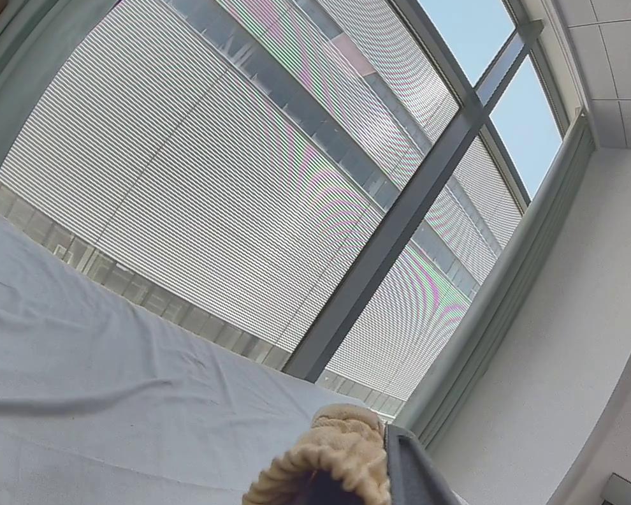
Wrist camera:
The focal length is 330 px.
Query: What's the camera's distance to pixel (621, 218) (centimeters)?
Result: Around 167.6cm.
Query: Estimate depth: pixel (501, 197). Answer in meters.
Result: Around 1.872m.
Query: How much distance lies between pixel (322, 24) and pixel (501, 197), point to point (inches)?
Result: Around 57.7in.
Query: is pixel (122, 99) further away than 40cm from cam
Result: Yes.
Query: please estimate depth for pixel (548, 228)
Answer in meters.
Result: Around 1.879m.
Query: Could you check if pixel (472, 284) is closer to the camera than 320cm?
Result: Yes.
